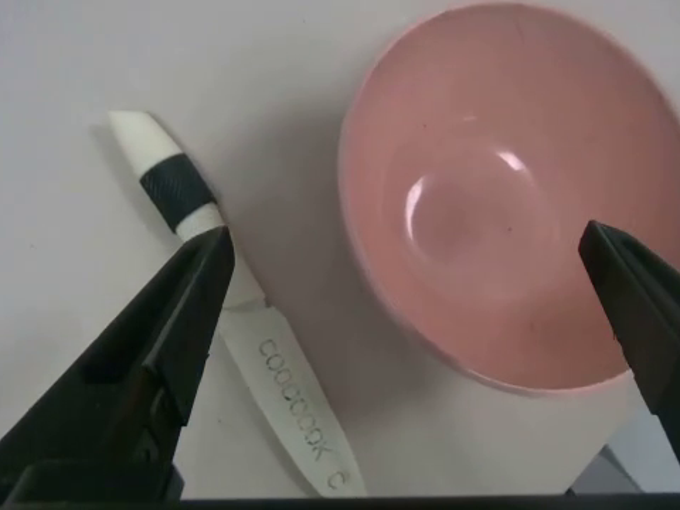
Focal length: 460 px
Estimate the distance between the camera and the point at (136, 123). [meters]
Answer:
0.19 meters
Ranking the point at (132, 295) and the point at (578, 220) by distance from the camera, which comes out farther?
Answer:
the point at (578, 220)
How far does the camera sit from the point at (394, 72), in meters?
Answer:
0.18 meters
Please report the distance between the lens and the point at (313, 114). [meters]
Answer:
0.22 meters
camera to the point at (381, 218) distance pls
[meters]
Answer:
0.20 meters
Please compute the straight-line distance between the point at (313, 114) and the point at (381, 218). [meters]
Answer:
0.06 meters
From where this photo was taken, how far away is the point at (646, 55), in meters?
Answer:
0.27 meters
